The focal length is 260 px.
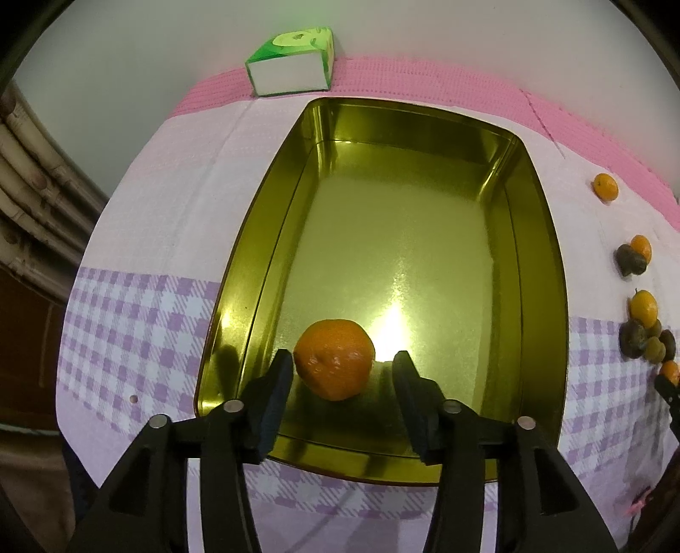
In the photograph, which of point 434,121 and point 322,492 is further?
point 434,121

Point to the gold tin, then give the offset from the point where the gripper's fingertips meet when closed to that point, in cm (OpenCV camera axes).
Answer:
[548, 272], offset (12.3, -4.4, -1.2)

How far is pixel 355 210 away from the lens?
181 mm

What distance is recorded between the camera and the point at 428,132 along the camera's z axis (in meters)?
0.182

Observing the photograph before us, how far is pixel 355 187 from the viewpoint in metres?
0.189

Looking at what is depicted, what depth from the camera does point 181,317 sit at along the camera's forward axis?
159 mm

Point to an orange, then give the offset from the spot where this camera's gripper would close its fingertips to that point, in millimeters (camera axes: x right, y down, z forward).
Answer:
(335, 360), offset (-2, -4, -19)

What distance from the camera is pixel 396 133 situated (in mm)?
190

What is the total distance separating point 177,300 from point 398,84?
34.5 cm

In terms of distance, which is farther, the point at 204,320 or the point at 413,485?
the point at 204,320

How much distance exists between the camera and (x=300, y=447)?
112 millimetres

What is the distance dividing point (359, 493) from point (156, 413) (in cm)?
14.8

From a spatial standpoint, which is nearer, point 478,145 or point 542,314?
point 542,314

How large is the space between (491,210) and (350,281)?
5.11 inches

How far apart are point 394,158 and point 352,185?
49 millimetres

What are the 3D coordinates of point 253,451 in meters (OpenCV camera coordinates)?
(-0.024, 0.046, 0.060)

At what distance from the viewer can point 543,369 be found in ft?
0.357

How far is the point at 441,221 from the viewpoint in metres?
0.176

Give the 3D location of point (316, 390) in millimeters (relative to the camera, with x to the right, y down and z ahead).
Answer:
(-11, 48, 117)
